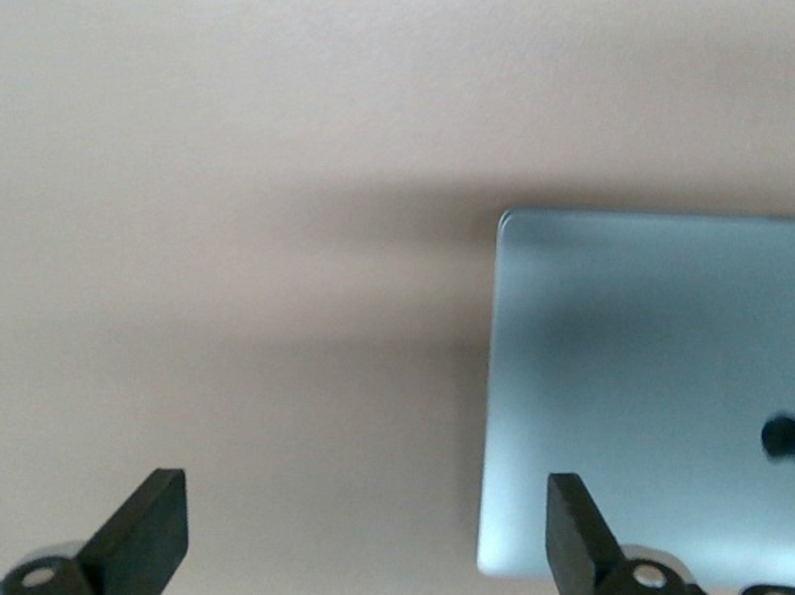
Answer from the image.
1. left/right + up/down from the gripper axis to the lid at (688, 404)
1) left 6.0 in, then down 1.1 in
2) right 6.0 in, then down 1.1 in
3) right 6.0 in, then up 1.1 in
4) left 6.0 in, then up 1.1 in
2
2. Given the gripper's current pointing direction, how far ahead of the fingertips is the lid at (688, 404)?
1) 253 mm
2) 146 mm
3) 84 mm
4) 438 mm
2
